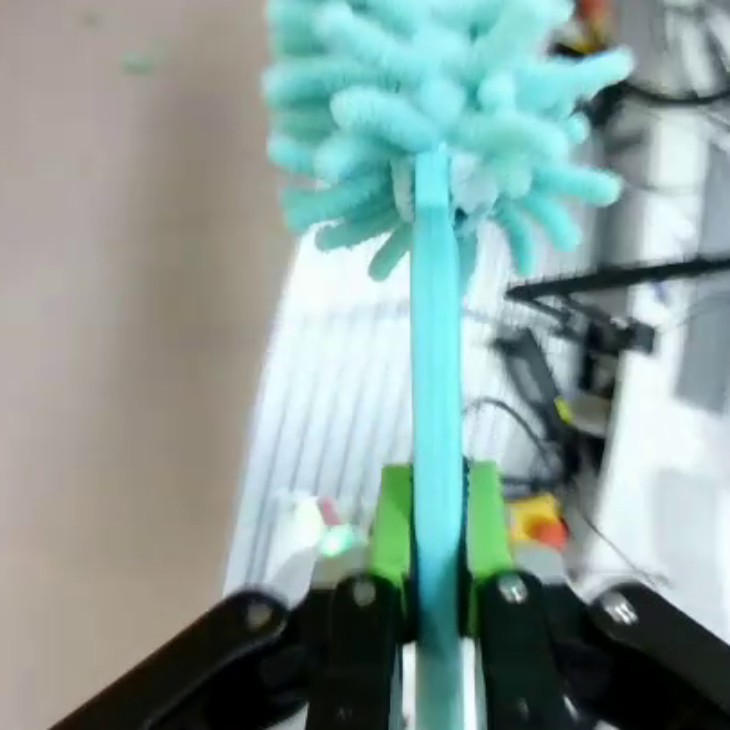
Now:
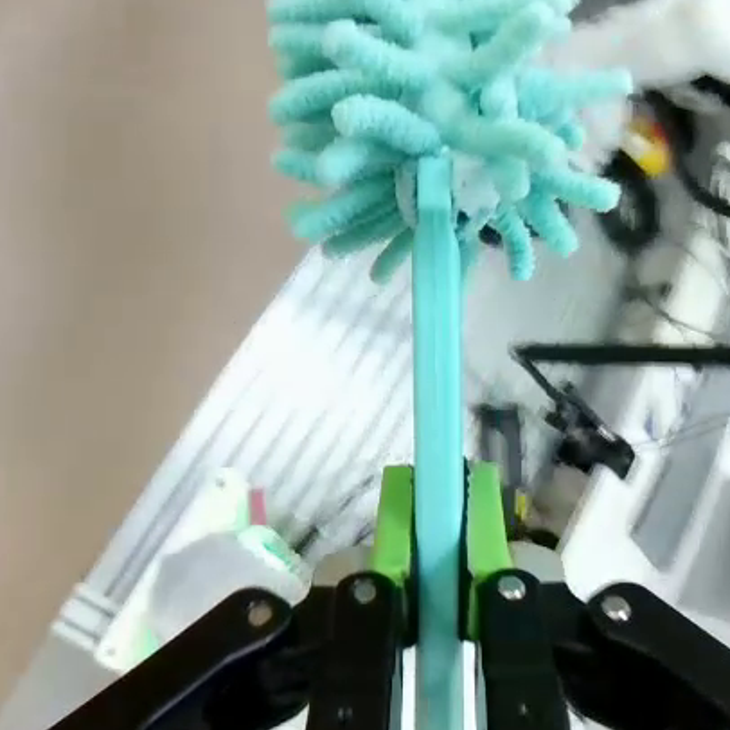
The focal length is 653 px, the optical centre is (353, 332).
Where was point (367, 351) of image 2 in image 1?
[374, 340]
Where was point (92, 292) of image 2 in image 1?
[117, 434]
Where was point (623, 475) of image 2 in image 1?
[649, 352]
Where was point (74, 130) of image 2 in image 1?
[40, 315]
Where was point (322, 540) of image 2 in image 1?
hidden
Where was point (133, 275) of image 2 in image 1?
[143, 406]
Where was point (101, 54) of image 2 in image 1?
[29, 239]
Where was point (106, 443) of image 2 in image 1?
[181, 539]
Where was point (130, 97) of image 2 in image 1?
[71, 263]
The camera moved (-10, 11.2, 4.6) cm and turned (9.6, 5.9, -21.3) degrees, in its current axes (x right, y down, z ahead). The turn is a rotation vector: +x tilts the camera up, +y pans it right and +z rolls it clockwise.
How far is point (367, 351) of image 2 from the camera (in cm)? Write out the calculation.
Same point in image 1: (374, 340)
Lens distortion: small
With the camera's turn undone = (374, 340) rotated by (-9.6, -5.9, 21.3) degrees = (283, 443)
Parallax in y = 443 - 351 = 92 px
Pixels from centre = 443 - 332 = 111 px
Depth = (focal length · move down - pixels from centre · move ahead) / parallax = (653 · 11.2 - 111 · 4.6) / 92 = (7313.6 - 510.6) / 92 = 6803 / 92 = 73.9 cm
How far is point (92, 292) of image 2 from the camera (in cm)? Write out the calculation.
Same point in image 1: (117, 434)
Lens distortion: too large to triangulate
Estimated depth ≈ 44.8 cm
